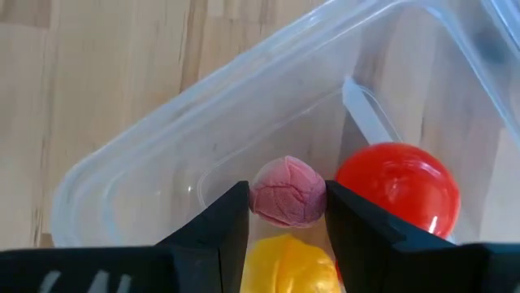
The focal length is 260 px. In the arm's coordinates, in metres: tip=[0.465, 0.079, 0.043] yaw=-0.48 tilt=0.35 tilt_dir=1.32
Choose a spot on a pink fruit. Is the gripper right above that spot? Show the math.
Pink fruit: at (286, 193)
Spot straight below the gripper: (289, 192)
Gap right in the image: about -0.001 m
Gap up in the image: about 0.002 m
Image right, in the arm's axes = (cos(yaw), sin(yaw)) = (cos(-0.48), sin(-0.48)) = (0.887, -0.462)
Image up, in the arm's axes = (-sin(yaw), cos(yaw)) = (0.462, 0.887)
Move = gap right * image right + gap up * image up = -0.001 * (0.887, -0.462) + 0.002 * (0.462, 0.887) = (0.000, 0.002) m
New position = tip + move = (0.465, 0.079) + (0.000, 0.002) = (0.465, 0.081) m
Distance to move = sqrt(0.000^2 + 0.002^2) = 0.002 m
Lined up (within 0.02 m)? 0.002 < 0.02, so yes
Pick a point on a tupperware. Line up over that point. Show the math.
Tupperware: at (162, 155)
Spot straight below the gripper: (289, 192)
Gap right in the image: about -0.071 m
Gap up in the image: about 0.014 m
Image right, in the arm's axes = (cos(yaw), sin(yaw)) = (cos(-0.48), sin(-0.48)) = (0.887, -0.462)
Image up, in the arm's axes = (-sin(yaw), cos(yaw)) = (0.462, 0.887)
Move = gap right * image right + gap up * image up = -0.071 * (0.887, -0.462) + 0.014 * (0.462, 0.887) = (-0.057, 0.045) m
New position = tip + move = (0.465, 0.079) + (-0.057, 0.045) = (0.408, 0.124) m
Distance to move = sqrt((-0.057)^2 + 0.045^2) = 0.073 m
Lined up before the move (within 0.02 m)? 0.073 >= 0.02, so no
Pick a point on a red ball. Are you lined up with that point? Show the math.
Red ball: at (399, 189)
Spot straight below the gripper: (289, 192)
Gap right in the image: about 0.046 m
Gap up in the image: about 0.001 m
Image right, in the arm's axes = (cos(yaw), sin(yaw)) = (cos(-0.48), sin(-0.48)) = (0.887, -0.462)
Image up, in the arm's axes = (-sin(yaw), cos(yaw)) = (0.462, 0.887)
Move = gap right * image right + gap up * image up = 0.046 * (0.887, -0.462) + 0.001 * (0.462, 0.887) = (0.041, -0.020) m
New position = tip + move = (0.465, 0.079) + (0.041, -0.020) = (0.506, 0.059) m
Distance to move = sqrt(0.041^2 + (-0.020)^2) = 0.046 m
Lined up (within 0.02 m)? 0.046 >= 0.02, so no
